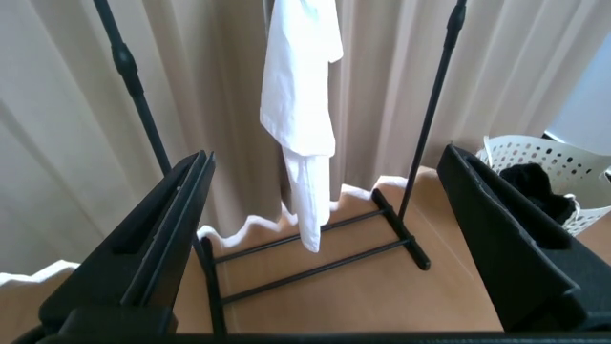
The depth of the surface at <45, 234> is 104.3 cm.
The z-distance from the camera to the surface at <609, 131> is 131.3 cm.
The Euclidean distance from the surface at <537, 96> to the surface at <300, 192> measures 132.7 cm.
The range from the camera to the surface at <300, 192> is 69.6 cm.
